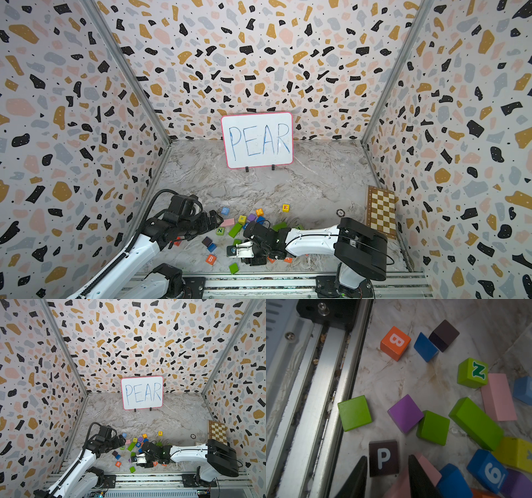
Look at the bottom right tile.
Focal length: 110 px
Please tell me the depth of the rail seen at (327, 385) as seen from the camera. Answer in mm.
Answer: approx. 127 millimetres
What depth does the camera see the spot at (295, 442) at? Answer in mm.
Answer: approx. 108 millimetres
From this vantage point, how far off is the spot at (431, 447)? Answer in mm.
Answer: approx. 140 millimetres
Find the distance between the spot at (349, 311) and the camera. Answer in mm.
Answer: approx. 142 millimetres
